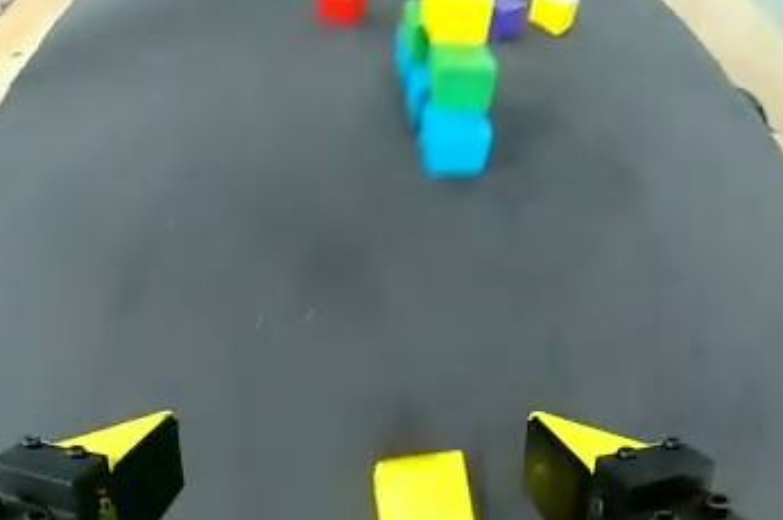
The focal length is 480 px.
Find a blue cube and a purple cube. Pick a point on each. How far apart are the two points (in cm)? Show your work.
Blue cube: pixel (453, 134), depth ≈ 23.9 cm
Purple cube: pixel (508, 19), depth ≈ 32.5 cm
Offset across the image ≈ 13.3 cm
Depth offset = 32.5 - 23.9 = 8.6 cm
Distance = √(offset across the image² + depth offset²) = √(13.3² + 8.6²) = 15.8 cm
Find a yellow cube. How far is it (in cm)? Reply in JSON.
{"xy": [424, 494], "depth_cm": 14.3}
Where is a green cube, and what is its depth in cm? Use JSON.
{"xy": [462, 71], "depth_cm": 22.3}
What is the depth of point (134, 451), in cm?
8.0
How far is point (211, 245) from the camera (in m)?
0.231
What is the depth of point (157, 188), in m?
0.250
